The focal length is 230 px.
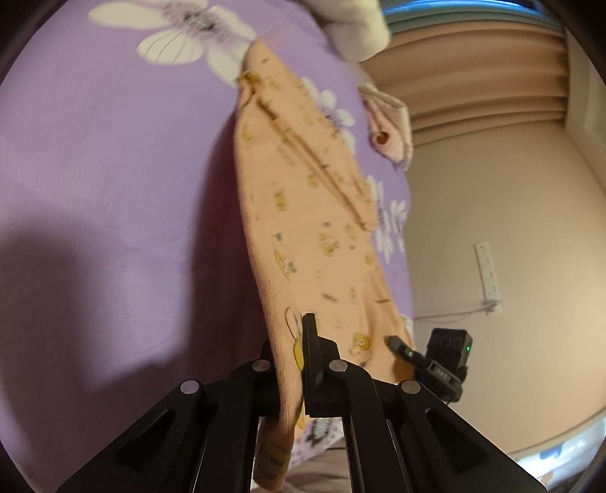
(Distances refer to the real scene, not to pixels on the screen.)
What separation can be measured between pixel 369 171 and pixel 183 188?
56.0 cm

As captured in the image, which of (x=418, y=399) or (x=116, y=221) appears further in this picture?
(x=116, y=221)

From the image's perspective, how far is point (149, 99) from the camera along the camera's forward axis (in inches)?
4.01

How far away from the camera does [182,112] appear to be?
0.415ft

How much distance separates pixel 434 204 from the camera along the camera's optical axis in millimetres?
1278

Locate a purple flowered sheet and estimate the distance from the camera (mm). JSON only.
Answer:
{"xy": [114, 190], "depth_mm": 86}

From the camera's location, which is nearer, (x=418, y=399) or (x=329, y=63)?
(x=418, y=399)

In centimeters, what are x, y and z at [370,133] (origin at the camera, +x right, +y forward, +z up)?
(20.2, 59.2, 37.1)

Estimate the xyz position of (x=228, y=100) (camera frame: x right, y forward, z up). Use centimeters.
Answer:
(-6.8, 17.0, 14.7)

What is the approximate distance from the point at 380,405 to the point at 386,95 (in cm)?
80.2

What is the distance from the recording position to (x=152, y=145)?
0.106 meters

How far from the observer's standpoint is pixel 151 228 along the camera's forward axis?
104 millimetres

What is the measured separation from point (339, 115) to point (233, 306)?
51.2cm

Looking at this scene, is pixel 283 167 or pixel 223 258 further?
pixel 283 167

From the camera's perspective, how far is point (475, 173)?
1153 mm

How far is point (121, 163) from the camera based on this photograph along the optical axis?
8.9cm

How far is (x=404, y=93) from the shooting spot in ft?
3.626

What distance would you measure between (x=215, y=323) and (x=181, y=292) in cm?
2.9
